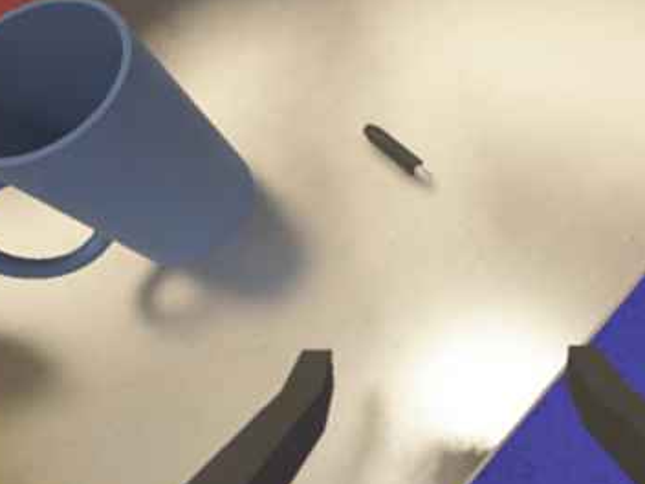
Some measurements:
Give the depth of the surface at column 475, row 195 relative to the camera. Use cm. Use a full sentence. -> The z-distance from the camera to the surface at column 475, row 195 is 26.7 cm.
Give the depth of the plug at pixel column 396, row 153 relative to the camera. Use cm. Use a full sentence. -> The z-distance from the camera to the plug at pixel column 396, row 153 is 27.7 cm.
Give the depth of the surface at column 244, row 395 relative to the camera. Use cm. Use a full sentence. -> The z-distance from the camera to the surface at column 244, row 395 is 26.8 cm.
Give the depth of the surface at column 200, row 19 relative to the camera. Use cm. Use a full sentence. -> The z-distance from the camera to the surface at column 200, row 19 is 36.5 cm.
